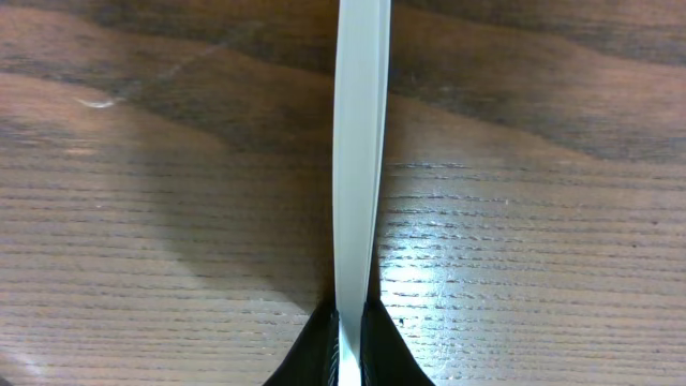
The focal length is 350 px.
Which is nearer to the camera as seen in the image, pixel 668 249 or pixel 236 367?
pixel 668 249

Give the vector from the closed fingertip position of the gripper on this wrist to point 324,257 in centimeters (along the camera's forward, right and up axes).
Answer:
(-0.7, -0.4, 1.8)

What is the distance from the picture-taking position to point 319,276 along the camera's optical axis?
0.090 m

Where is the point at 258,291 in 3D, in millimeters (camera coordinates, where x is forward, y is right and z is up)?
(93, -23, -26)

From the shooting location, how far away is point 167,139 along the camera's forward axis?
73mm

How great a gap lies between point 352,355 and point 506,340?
4.6 centimetres

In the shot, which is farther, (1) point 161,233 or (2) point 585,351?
(2) point 585,351

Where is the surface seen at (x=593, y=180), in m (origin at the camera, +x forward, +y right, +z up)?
(0.078, 0.056, 0.003)

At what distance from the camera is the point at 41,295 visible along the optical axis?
94 millimetres

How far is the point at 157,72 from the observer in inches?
2.62

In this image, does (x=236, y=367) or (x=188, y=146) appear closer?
(x=188, y=146)

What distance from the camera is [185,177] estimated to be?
0.253 feet

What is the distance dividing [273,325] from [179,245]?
3.5 cm

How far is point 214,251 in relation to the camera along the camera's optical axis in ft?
0.284

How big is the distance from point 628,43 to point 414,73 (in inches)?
1.57

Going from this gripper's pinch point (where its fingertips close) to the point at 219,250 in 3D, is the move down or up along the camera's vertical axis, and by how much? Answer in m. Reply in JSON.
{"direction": "up", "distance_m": 0.020}

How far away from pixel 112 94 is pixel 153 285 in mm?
50

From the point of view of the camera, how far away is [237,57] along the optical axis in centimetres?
6.5

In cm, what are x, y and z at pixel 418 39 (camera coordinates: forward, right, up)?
(6.4, 1.3, 2.9)

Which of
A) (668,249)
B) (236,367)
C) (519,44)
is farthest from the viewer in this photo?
(236,367)

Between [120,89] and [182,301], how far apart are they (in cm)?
5.7

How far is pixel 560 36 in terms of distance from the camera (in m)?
0.064

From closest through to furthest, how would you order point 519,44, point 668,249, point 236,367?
point 519,44 → point 668,249 → point 236,367

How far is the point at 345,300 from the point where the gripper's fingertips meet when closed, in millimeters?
7

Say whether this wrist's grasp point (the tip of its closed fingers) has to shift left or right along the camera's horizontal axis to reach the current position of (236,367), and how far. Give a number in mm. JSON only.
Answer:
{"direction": "left", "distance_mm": 33}

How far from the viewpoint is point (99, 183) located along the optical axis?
7.8 cm

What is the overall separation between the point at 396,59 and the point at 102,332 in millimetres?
110
